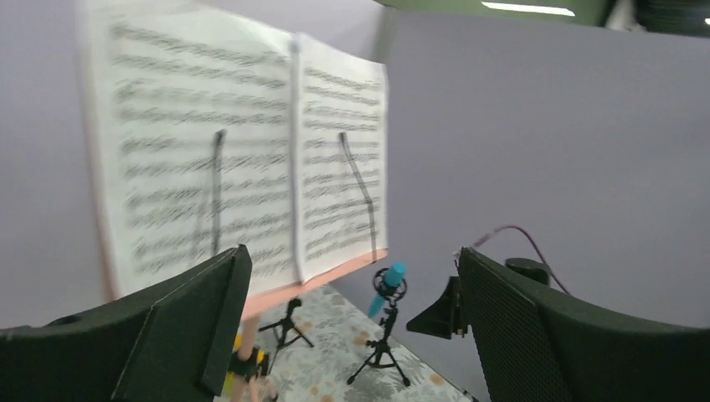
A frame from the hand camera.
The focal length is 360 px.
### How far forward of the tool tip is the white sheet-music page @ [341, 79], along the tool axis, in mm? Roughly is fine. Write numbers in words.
Three hundred seventy-three millimetres

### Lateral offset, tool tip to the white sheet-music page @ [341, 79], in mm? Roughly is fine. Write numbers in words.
Left twenty millimetres

